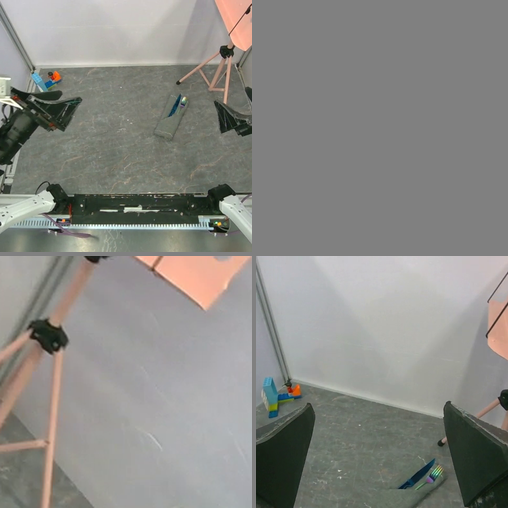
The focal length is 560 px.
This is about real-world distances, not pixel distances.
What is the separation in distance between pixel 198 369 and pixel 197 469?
167 millimetres

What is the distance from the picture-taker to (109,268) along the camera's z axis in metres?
1.039

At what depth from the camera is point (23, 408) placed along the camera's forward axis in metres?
1.167

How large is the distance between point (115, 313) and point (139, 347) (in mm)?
81

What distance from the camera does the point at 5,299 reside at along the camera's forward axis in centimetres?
107.4

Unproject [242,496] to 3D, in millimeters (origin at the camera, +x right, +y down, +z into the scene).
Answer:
(183, 186, 930)

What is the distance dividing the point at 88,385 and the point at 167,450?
0.662ft

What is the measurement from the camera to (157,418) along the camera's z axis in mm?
1002

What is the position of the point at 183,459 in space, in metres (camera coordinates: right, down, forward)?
(0.094, 0.134, 0.979)

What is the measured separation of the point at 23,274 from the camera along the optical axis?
106.7 centimetres

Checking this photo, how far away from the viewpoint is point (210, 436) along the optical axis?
95.4 centimetres

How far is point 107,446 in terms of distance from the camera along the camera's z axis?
106.0 cm

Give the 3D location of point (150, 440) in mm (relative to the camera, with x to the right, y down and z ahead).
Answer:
(41, 105, 1012)

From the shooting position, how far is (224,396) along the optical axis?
940 millimetres

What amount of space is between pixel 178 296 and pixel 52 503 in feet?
1.349

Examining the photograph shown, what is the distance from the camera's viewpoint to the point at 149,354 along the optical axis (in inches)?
39.60

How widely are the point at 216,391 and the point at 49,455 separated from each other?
288mm
